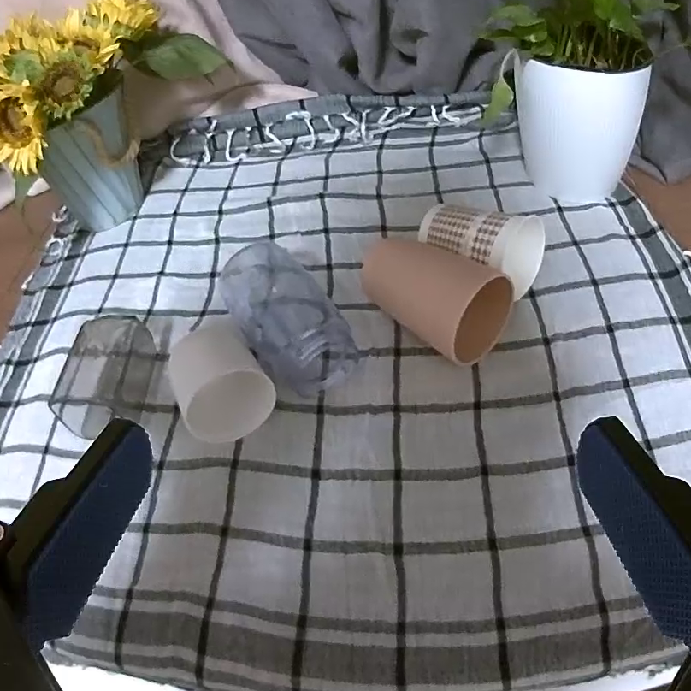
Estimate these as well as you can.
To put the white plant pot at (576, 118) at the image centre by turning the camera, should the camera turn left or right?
Right
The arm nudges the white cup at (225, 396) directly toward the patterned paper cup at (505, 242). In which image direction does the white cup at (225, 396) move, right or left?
Right
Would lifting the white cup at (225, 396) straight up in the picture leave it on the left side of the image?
Yes
